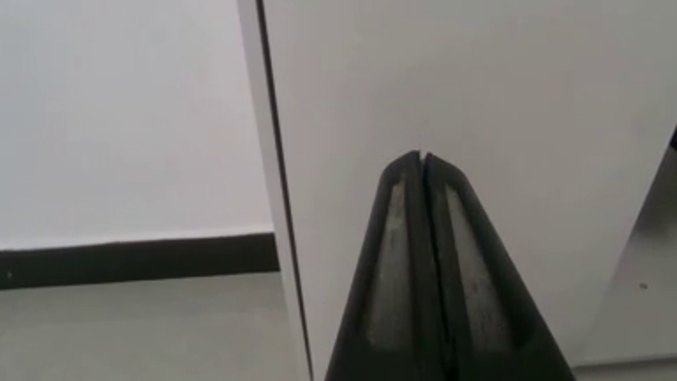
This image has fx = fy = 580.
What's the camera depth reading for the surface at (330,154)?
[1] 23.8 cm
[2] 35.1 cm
[2] 35.1 cm
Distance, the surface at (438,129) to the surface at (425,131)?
0.8 cm
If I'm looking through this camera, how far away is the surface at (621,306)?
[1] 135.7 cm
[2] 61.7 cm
[2] 61.7 cm
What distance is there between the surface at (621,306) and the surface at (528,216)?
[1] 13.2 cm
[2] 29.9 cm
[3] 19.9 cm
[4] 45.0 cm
[2] 29.9 cm
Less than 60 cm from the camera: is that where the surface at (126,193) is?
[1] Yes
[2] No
[2] No
